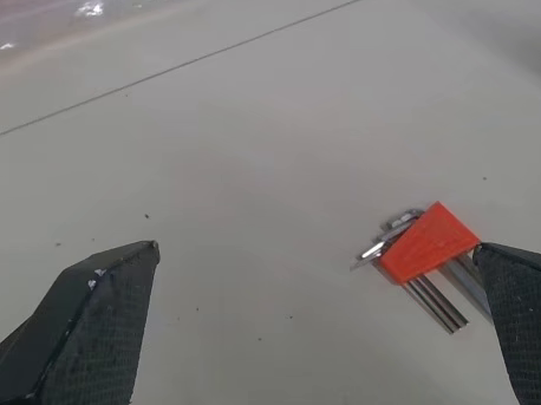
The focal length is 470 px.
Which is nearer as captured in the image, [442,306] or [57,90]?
[442,306]

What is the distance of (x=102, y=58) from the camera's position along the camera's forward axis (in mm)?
287

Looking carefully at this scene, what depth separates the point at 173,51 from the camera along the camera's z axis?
302 mm

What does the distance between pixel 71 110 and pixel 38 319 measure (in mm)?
213

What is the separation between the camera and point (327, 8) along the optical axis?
1.199 ft

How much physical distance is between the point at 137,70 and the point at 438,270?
0.673ft

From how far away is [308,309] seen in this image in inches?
7.52

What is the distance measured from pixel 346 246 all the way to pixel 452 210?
66 millimetres

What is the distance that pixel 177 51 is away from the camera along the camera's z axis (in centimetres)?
30.3

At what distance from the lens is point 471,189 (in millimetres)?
255

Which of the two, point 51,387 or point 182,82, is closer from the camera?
point 51,387

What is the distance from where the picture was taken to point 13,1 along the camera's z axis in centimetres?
29.0

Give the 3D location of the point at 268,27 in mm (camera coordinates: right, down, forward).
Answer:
(-1, -124, 336)

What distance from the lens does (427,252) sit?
0.21 meters

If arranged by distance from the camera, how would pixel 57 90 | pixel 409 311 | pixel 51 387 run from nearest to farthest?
1. pixel 51 387
2. pixel 409 311
3. pixel 57 90

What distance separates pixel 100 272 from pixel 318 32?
30.5cm

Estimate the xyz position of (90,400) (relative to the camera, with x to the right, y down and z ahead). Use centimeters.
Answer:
(-2.6, 2.9, 6.6)
